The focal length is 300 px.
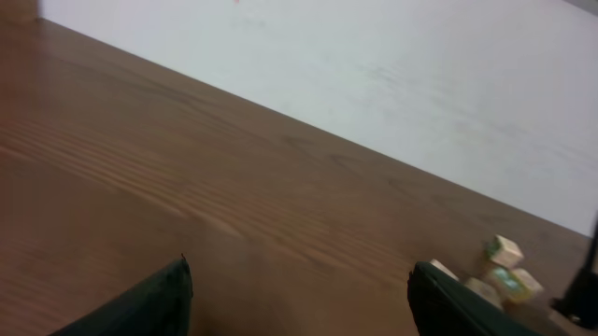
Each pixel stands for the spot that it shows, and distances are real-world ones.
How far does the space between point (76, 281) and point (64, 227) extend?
0.055m

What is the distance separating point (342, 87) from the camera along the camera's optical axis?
1.850 feet

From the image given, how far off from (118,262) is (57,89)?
0.299 m

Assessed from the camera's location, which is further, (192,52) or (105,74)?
(192,52)

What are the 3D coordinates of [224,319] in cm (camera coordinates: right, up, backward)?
(-6.1, -11.9, -23.8)

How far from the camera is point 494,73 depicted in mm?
528

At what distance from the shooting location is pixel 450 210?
1.731 ft

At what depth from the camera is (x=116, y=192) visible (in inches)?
11.73

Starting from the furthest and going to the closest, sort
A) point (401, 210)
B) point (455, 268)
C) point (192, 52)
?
point (192, 52) → point (401, 210) → point (455, 268)

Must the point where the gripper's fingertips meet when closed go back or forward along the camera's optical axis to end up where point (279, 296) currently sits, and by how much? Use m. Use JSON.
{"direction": "forward", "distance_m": 0.177}

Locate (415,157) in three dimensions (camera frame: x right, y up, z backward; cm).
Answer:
(23.1, 2.3, -61.6)

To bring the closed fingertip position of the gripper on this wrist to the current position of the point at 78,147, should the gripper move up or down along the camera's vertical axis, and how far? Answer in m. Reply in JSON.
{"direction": "up", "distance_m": 0.057}

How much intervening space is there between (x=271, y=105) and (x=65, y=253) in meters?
0.427

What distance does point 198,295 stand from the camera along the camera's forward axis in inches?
9.65

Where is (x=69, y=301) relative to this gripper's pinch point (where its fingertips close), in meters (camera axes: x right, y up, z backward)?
(-0.160, -0.059, -0.113)

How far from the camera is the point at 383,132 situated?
59.7 centimetres

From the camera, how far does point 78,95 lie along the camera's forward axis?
0.404 meters

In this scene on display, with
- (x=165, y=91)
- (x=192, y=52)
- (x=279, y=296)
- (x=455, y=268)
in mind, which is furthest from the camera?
(x=192, y=52)

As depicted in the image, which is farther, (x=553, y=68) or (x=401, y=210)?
(x=553, y=68)

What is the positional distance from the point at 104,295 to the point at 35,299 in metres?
0.039

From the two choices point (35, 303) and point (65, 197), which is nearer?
point (35, 303)

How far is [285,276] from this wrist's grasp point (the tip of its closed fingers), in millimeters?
209

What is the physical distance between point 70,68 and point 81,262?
36.1cm

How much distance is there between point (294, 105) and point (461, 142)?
1.093 feet

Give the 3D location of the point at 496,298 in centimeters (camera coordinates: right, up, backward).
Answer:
(21.7, -14.4, -33.4)

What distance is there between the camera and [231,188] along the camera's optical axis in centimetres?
36.7

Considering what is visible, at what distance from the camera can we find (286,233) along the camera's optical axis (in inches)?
13.35
